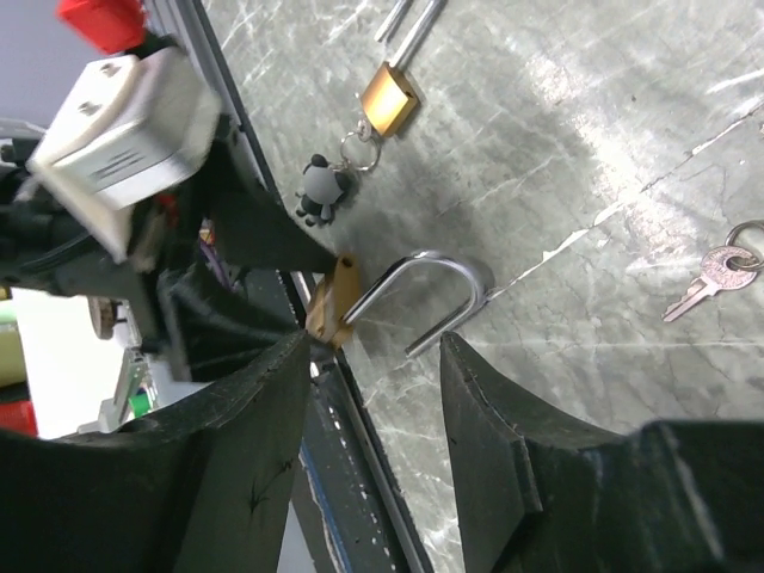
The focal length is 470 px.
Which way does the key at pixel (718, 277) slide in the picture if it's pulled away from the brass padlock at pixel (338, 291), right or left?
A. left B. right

B. right

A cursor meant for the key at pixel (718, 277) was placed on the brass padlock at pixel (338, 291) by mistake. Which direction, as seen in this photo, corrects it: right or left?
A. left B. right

B. right

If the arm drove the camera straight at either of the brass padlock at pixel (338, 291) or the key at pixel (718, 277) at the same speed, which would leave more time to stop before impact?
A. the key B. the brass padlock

B. the brass padlock

